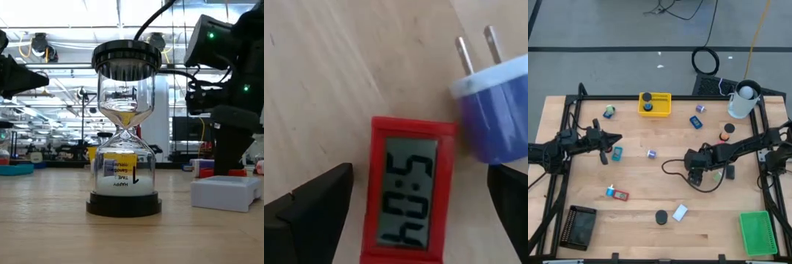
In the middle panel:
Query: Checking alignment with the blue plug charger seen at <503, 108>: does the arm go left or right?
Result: Confirmed: right.
